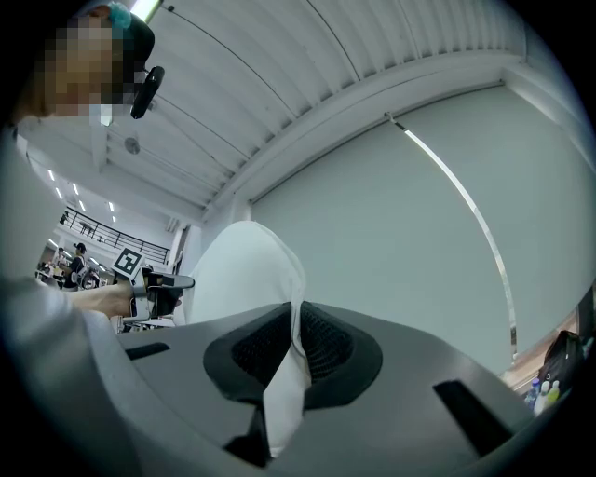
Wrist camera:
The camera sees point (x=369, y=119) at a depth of ninety centimetres.
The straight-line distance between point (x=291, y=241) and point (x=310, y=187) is forty-seven centimetres.
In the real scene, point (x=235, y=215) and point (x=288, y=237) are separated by seventy-six centimetres, point to point.
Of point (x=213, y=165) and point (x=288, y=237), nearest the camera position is point (x=288, y=237).
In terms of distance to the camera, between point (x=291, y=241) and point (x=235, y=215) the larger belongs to point (x=235, y=215).
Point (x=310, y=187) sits one hundred eleven centimetres from the camera.
